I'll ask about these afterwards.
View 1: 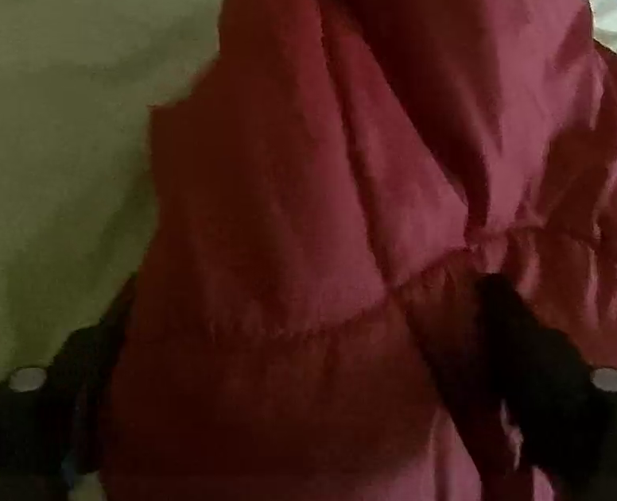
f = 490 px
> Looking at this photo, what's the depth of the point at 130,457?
~8 centimeters
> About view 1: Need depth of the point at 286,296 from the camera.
~9 centimeters
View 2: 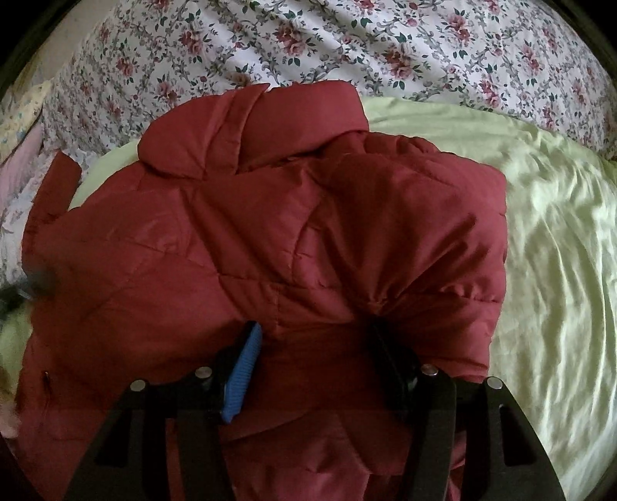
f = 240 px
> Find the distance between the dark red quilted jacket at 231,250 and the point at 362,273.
~7 centimeters
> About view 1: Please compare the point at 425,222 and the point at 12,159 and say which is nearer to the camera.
The point at 425,222
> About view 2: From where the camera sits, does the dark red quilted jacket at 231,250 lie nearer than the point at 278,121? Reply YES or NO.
YES
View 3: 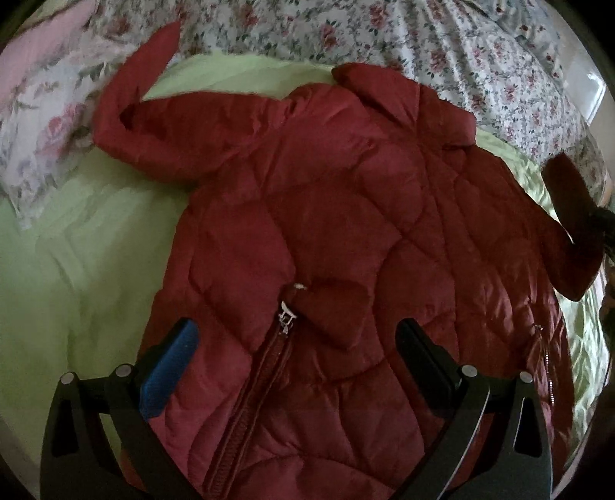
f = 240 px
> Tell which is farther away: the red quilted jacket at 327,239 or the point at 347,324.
The red quilted jacket at 327,239
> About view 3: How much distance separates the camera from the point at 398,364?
~14 centimeters
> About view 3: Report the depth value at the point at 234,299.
~15 centimeters
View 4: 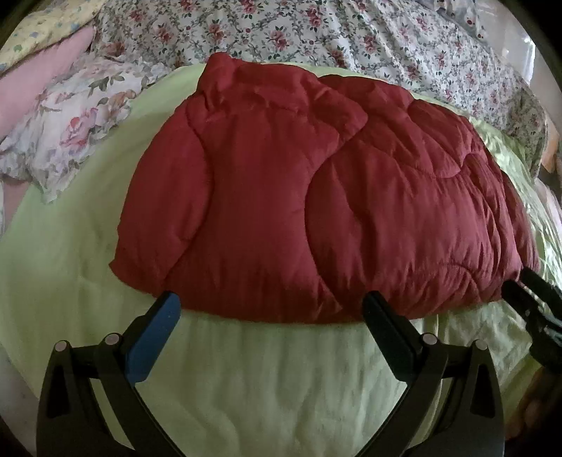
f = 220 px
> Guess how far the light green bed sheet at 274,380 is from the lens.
~15 centimeters
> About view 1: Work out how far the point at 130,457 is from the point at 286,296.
~4 centimeters
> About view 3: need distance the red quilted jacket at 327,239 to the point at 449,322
~13 centimeters
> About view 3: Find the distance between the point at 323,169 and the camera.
~19 centimeters
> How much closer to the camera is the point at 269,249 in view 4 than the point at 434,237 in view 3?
8 centimeters
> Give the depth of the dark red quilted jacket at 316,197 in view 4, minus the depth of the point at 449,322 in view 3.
-3 centimeters
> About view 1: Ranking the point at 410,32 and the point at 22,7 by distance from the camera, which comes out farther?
The point at 22,7
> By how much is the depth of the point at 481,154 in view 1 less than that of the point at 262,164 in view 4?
3 centimeters
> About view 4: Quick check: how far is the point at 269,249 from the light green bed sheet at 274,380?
~11 centimeters
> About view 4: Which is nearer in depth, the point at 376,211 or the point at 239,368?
The point at 376,211
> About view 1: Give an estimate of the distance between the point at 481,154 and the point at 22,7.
~23 centimeters
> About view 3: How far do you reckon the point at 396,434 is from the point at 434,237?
~17 centimeters
